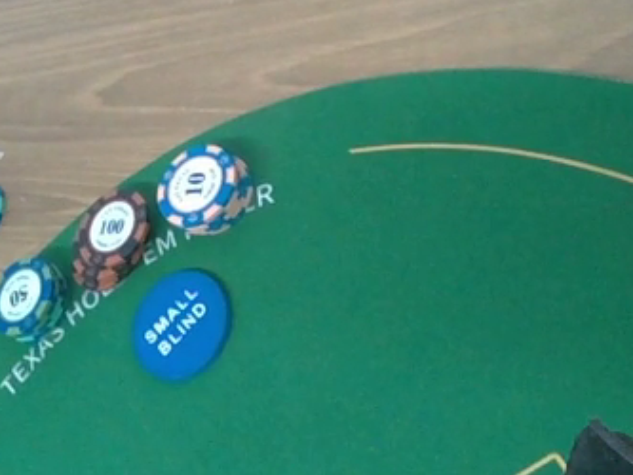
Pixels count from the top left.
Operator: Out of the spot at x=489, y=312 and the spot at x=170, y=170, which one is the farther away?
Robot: The spot at x=170, y=170
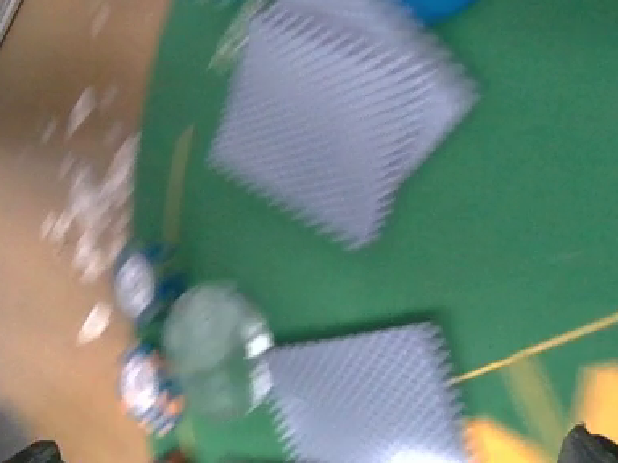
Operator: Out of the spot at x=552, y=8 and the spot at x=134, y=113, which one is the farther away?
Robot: The spot at x=134, y=113
